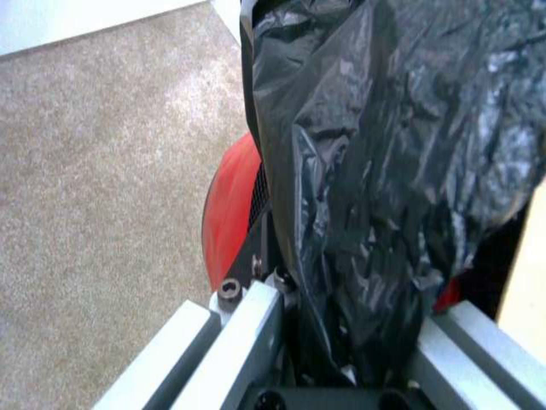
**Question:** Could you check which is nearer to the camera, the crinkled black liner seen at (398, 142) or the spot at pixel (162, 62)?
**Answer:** the crinkled black liner seen at (398, 142)

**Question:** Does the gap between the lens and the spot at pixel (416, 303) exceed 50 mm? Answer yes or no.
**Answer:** yes

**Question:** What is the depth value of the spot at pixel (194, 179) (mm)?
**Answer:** 555 mm

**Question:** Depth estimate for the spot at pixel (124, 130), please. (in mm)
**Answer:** 486 mm

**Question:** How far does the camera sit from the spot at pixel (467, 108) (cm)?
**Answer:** 6.5 cm

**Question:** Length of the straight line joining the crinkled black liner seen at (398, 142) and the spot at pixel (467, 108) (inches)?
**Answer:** 0.6 in

